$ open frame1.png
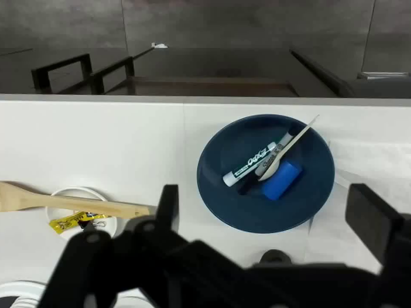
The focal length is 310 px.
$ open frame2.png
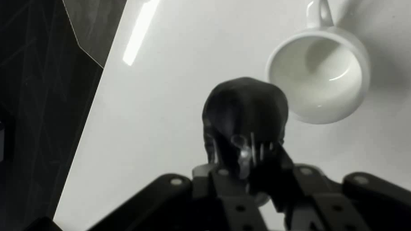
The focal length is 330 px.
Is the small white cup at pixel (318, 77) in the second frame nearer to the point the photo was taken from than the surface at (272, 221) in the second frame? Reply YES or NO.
YES
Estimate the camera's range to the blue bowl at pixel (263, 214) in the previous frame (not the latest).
46.2 cm
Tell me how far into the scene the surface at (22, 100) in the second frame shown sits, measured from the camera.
217.6 cm
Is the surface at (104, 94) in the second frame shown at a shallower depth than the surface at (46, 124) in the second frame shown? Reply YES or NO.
YES
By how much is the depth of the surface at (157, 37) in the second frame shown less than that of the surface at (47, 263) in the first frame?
28.2 cm
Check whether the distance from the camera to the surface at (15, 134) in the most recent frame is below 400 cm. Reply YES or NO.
YES
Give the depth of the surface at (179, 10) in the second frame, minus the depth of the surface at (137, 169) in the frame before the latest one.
-20.3 cm
